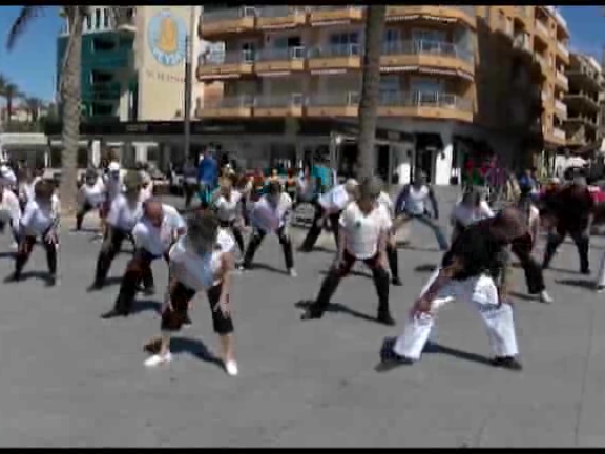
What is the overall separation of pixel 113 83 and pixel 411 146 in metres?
2.44

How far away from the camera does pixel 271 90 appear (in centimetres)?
1503

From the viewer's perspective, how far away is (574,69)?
4.81 m

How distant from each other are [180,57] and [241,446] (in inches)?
77.6

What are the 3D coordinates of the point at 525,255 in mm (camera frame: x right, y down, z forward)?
(2069, 268, 6664)

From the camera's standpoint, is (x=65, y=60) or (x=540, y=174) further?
(x=65, y=60)

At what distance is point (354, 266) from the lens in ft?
22.1

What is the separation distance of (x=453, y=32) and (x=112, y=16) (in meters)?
9.59

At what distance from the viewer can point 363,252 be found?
601cm

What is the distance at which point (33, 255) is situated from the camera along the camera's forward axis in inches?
258

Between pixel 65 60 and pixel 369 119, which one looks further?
pixel 369 119

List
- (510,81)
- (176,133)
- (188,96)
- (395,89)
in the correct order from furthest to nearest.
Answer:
1. (395,89)
2. (510,81)
3. (176,133)
4. (188,96)

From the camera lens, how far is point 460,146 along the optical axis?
5.60 m

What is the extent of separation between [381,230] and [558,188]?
1.63 metres

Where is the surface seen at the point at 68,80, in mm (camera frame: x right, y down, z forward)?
(-1490, -936, 4731)

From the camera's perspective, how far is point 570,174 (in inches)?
135

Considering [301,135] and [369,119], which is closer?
[301,135]

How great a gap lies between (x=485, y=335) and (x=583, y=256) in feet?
12.7

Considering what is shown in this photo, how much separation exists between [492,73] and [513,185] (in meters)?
1.90

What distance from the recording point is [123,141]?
182 inches

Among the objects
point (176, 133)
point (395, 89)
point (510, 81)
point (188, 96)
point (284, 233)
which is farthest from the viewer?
point (395, 89)

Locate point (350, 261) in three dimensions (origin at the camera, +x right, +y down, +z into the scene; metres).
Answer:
(0.41, 0.29, 6.15)

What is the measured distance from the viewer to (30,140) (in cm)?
475
